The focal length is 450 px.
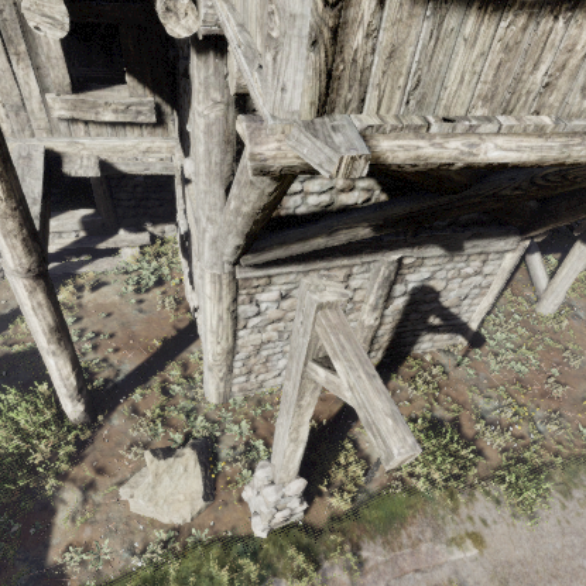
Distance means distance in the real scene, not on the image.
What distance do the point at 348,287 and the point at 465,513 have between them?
398 cm

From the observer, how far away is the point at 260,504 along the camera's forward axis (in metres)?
6.08

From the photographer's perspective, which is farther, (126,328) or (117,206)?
(117,206)

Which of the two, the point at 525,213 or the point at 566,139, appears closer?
the point at 566,139

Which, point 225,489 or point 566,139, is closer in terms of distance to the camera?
point 566,139

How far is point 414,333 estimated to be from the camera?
8.37 metres

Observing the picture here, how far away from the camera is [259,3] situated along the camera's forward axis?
2908 mm

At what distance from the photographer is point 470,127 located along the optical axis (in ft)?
9.39

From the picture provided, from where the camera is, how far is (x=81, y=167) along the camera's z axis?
7.00 meters

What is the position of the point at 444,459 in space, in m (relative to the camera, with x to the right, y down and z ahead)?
(2.51, 2.78, 7.10)

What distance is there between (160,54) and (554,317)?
29.2 feet

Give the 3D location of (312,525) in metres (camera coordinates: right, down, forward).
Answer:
(0.31, 3.54, 6.49)

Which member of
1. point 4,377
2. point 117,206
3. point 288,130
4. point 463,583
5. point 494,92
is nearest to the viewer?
point 288,130

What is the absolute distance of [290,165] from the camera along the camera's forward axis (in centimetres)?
271

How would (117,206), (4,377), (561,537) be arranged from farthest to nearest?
1. (117,206)
2. (4,377)
3. (561,537)

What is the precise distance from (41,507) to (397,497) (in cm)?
555

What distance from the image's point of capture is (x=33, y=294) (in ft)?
18.6

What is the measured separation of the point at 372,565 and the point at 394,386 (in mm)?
3249

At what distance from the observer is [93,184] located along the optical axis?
10.1 meters

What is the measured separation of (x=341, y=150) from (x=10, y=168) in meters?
3.80

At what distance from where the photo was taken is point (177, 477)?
22.5ft

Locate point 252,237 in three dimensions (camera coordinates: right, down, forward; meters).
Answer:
(-0.40, -0.53, 4.66)

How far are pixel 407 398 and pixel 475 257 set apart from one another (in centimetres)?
281
